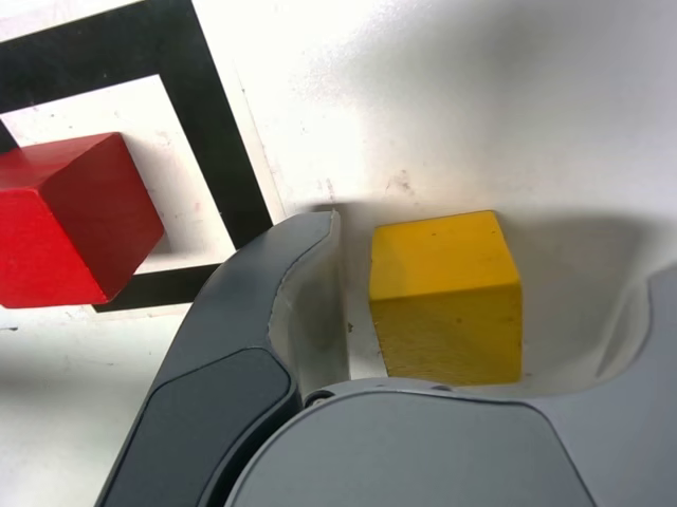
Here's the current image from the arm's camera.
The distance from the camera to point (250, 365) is 7.2 centimeters.
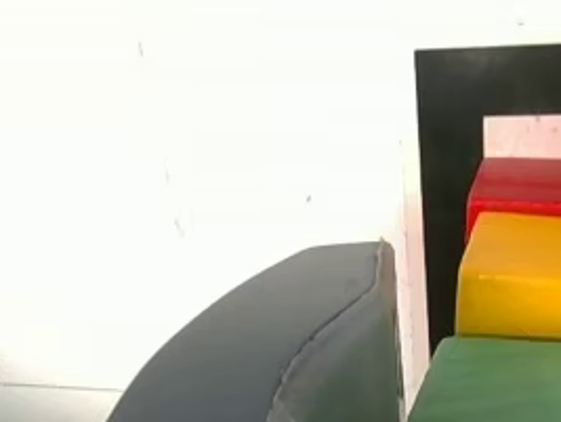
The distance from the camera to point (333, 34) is 23.0 centimeters.
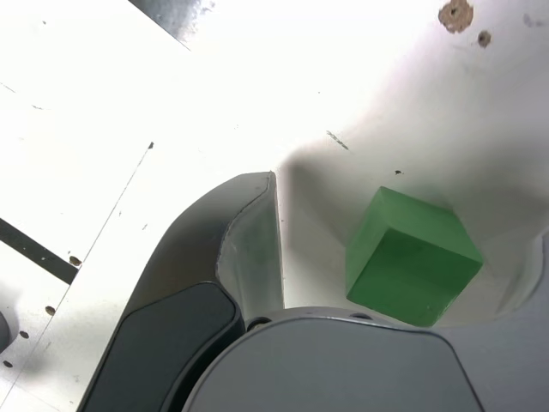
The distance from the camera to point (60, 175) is 19.6 centimeters.
